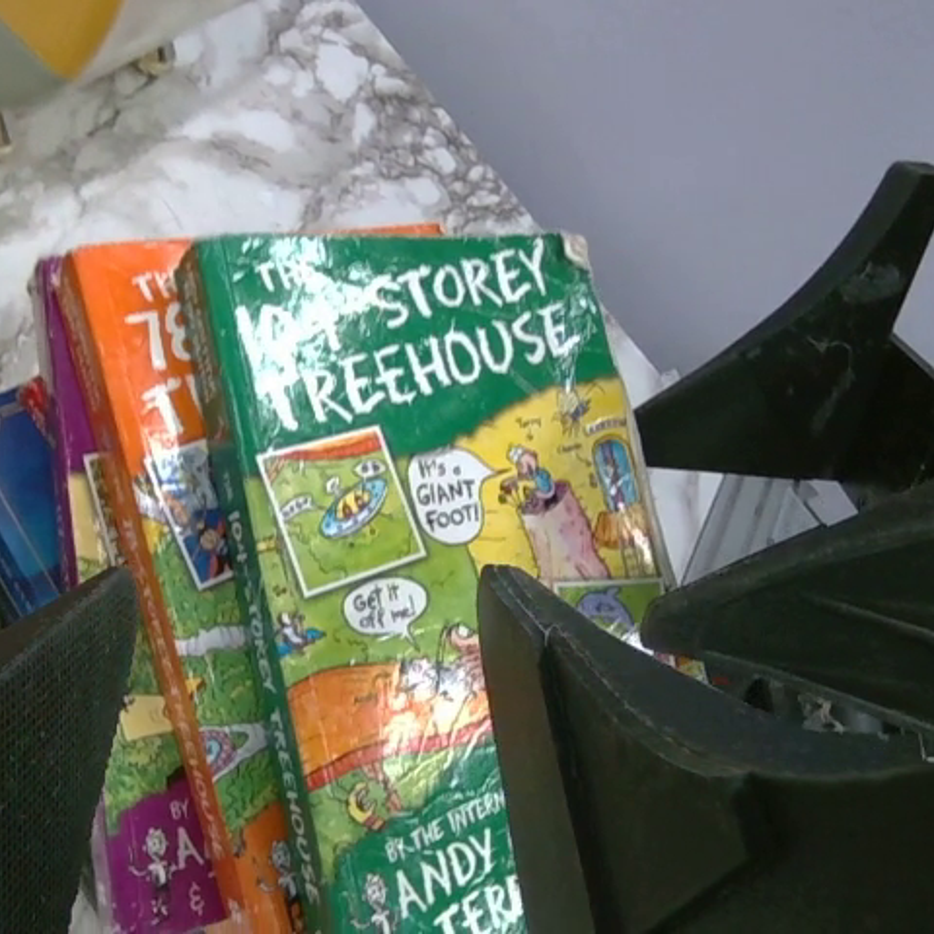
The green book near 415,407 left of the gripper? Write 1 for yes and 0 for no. 0
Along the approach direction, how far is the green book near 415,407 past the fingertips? 87 mm.
